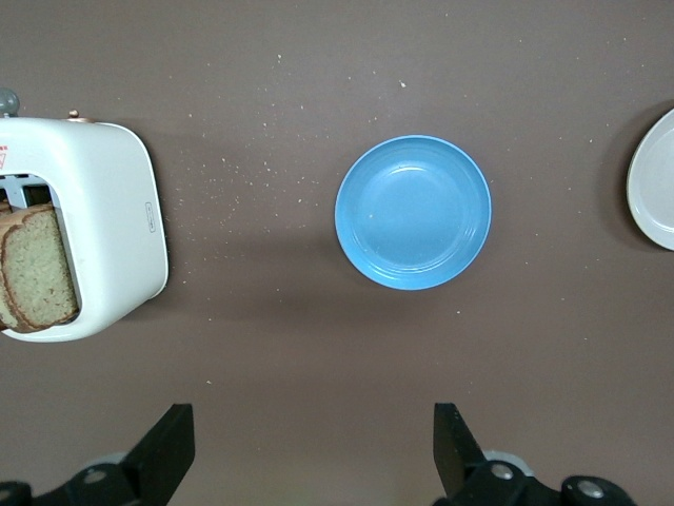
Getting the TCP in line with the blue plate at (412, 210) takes 10cm right and 9cm up.
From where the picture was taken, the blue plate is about 53cm away.
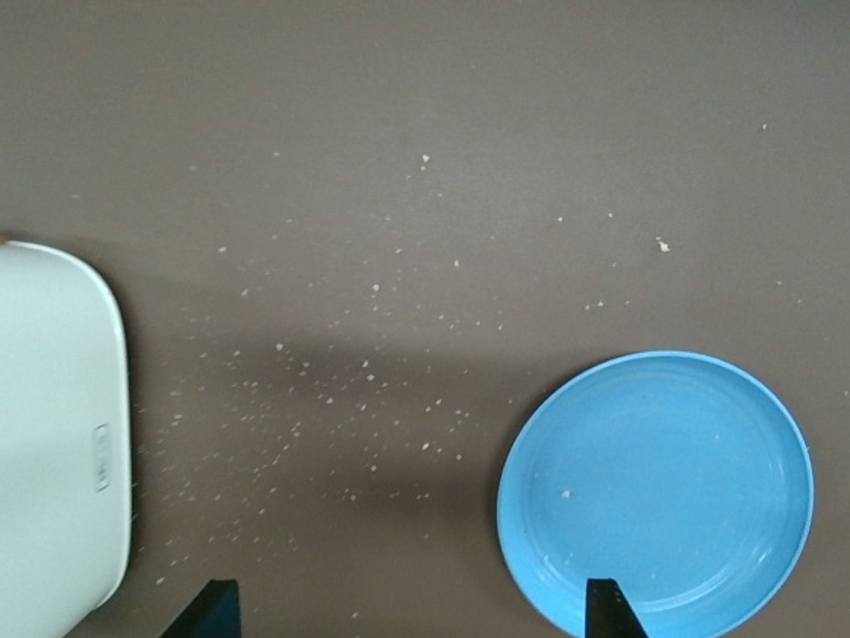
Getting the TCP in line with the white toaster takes 18cm left and 1cm up.
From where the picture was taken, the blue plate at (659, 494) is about 38cm away.
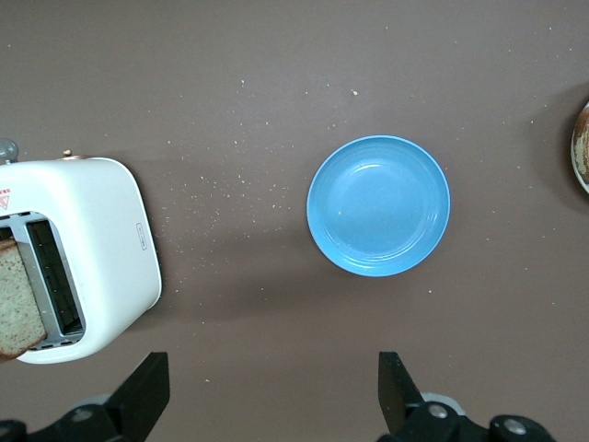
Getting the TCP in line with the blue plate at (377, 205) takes 12cm right and 6cm up.
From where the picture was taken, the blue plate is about 51cm away.
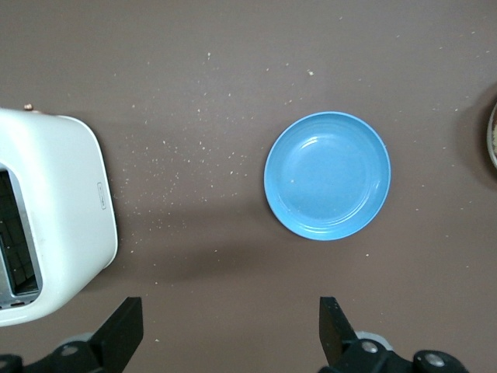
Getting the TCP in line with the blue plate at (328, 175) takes 13cm right and 6cm up.
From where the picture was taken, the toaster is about 30cm away.
